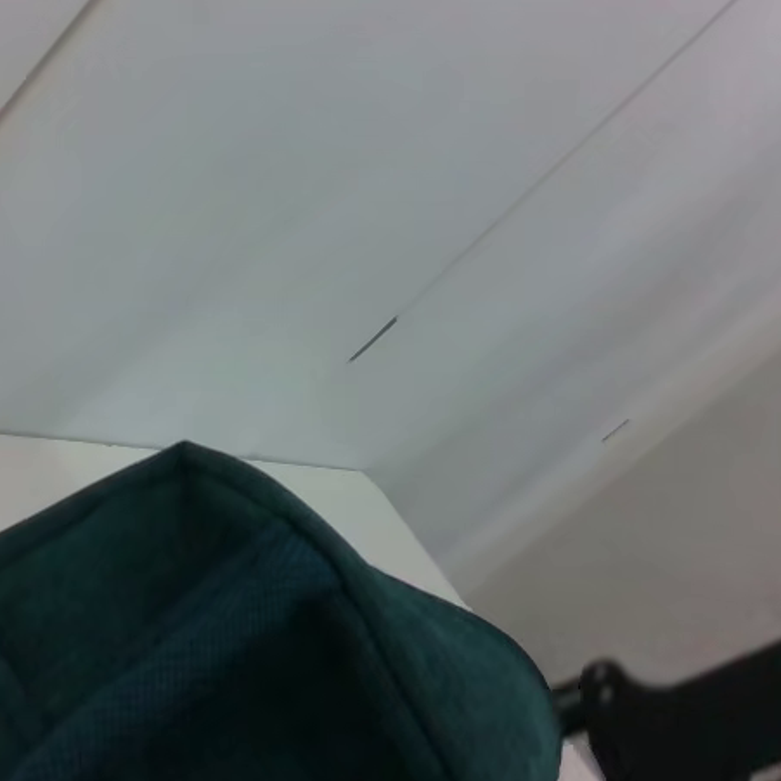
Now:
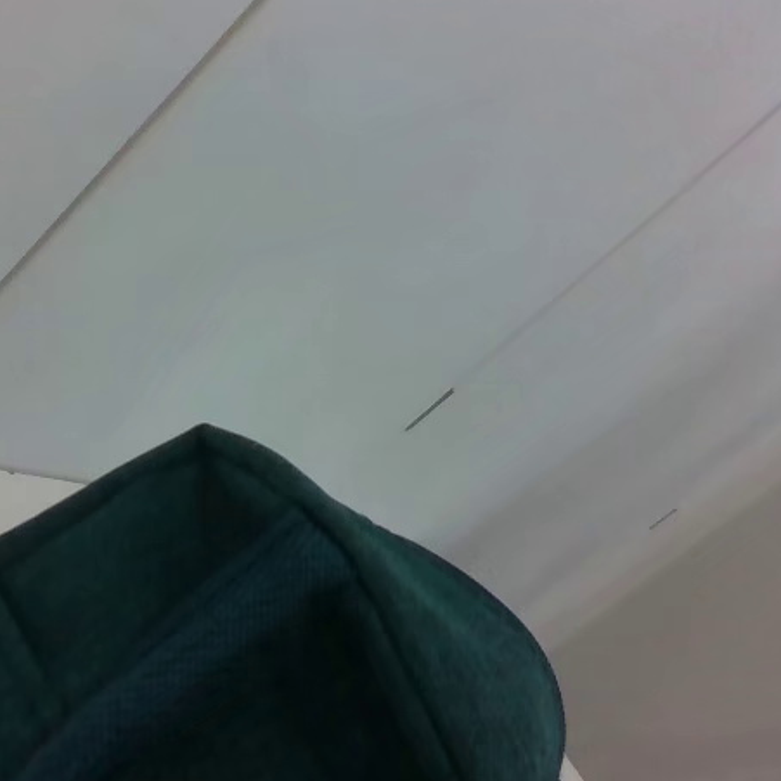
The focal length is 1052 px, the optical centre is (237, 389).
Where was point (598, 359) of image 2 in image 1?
[539, 281]
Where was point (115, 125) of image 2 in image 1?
[10, 67]
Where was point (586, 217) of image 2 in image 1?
[520, 140]
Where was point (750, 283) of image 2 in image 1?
[691, 197]
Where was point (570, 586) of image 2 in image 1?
[521, 500]
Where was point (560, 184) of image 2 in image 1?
[492, 108]
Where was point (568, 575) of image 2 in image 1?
[519, 490]
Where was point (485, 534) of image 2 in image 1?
[434, 457]
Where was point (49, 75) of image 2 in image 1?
out of view
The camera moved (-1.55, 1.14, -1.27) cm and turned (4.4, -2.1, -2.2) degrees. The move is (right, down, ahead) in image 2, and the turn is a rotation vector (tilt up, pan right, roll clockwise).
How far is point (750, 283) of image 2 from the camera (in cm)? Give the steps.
Match in image 1: (691, 197)
Lens distortion: small
Without the rotation = (691, 197) rotated by (-4.4, 2.1, 2.2) degrees = (738, 295)
Shift in x = 738 - 750 = -12 px
Pixels from centre = 738 - 237 = 501 px
Depth = (focal length * move right - pixels from centre * move ahead) / shift = (1052 * (-1.55) - 501 * (-1.27)) / (-12) = (-1630.6 - (-636.27)) / (-12) = -994.33 / (-12) = 82.9 cm
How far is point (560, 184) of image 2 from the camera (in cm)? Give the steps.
Match in image 1: (492, 108)
Lens distortion: small
Without the rotation = (492, 108) rotated by (-4.4, 2.1, 2.2) degrees = (538, 201)
Shift in x = 538 - 560 = -22 px
Pixels from centre = 538 - 237 = 301 px
Depth = (focal length * move right - pixels from centre * move ahead) / shift = (1052 * (-1.55) - 301 * (-1.27)) / (-22) = (-1630.6 - (-382.27)) / (-22) = -1248.33 / (-22) = 56.7 cm
